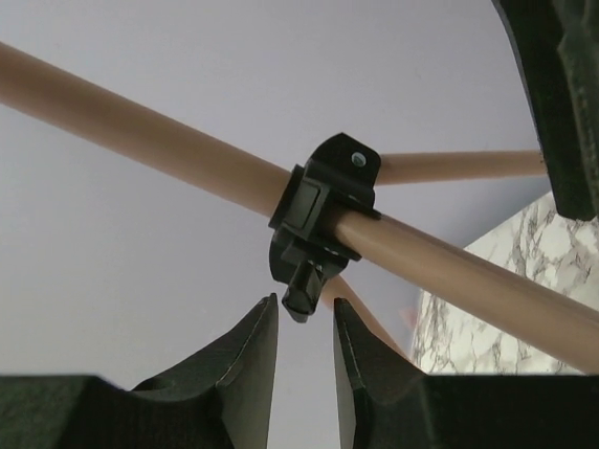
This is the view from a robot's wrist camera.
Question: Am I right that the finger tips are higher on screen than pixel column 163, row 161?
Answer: No.

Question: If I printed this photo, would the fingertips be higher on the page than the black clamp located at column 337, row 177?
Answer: No.

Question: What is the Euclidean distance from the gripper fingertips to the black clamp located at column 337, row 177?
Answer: 49 mm.

